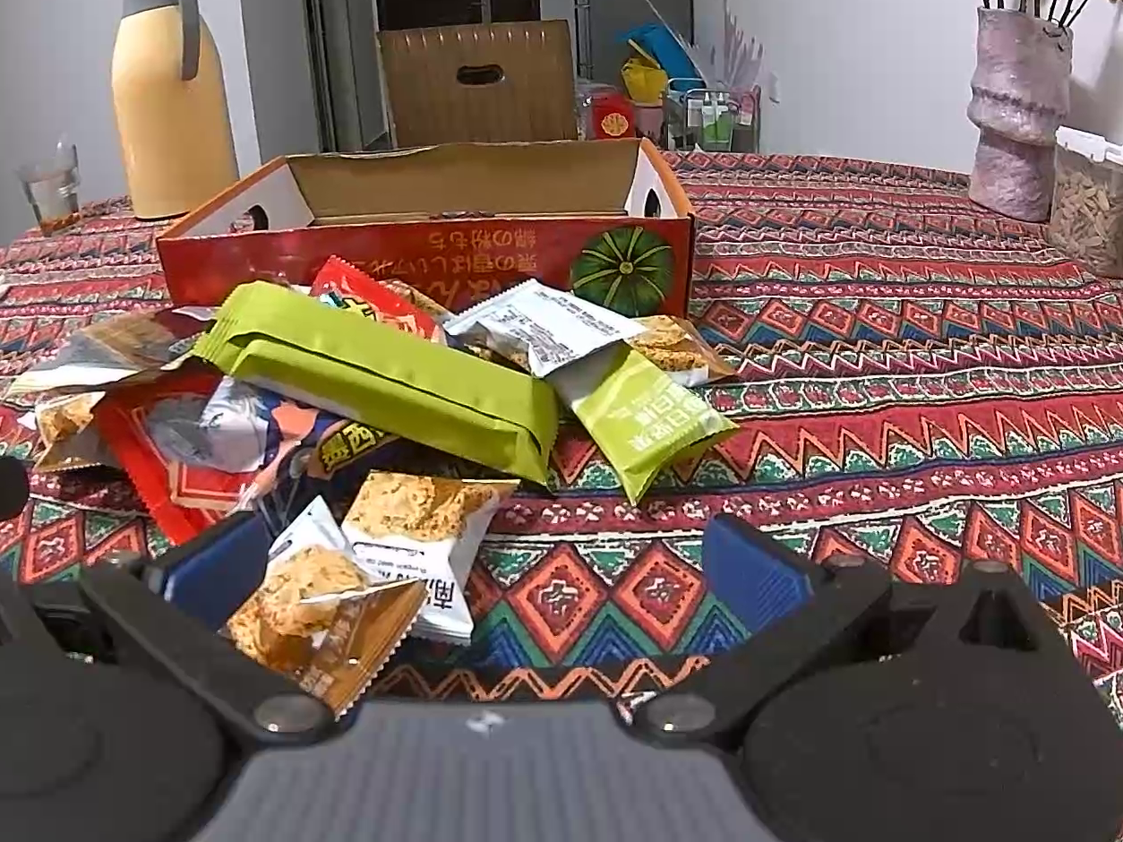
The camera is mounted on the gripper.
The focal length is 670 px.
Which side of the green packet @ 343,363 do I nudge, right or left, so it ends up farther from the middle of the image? right
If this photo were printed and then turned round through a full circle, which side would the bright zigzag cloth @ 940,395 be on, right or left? right
